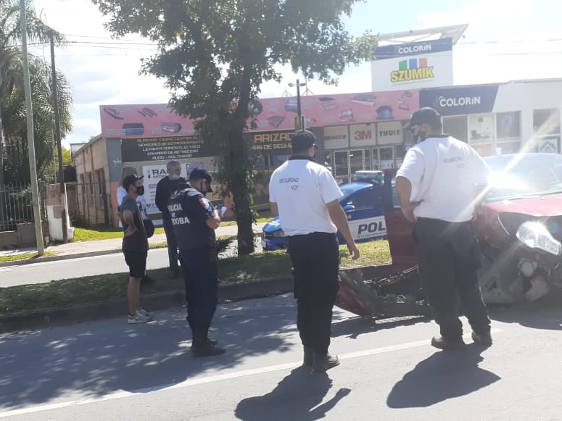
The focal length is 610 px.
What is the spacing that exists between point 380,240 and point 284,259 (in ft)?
8.99

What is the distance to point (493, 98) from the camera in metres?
30.3

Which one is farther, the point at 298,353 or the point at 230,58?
the point at 230,58

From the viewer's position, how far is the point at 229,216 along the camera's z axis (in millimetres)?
26221

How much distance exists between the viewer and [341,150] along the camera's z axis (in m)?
28.3

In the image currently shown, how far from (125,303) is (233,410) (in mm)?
4047

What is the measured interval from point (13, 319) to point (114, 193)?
17.8 metres

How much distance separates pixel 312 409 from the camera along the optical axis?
414cm

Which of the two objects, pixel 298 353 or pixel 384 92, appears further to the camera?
pixel 384 92

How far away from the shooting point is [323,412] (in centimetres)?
409

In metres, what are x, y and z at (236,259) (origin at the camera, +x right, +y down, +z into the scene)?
(-0.73, 0.81, 9.99)

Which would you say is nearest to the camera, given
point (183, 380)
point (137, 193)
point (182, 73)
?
point (183, 380)

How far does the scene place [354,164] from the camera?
28.7m

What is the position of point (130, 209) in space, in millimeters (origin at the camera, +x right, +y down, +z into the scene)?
(-1732, -8, 6956)

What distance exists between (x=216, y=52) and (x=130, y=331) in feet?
17.9

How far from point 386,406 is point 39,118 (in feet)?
70.9

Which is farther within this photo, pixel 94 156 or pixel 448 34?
pixel 448 34

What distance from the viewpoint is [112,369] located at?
541cm

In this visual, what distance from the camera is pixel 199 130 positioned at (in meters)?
10.8

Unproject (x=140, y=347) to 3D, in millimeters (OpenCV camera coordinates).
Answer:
(-1420, 1383, 6118)

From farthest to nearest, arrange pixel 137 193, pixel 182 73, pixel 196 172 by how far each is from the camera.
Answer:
pixel 182 73, pixel 137 193, pixel 196 172

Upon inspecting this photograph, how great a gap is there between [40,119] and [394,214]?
62.5 ft

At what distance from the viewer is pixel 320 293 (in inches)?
190
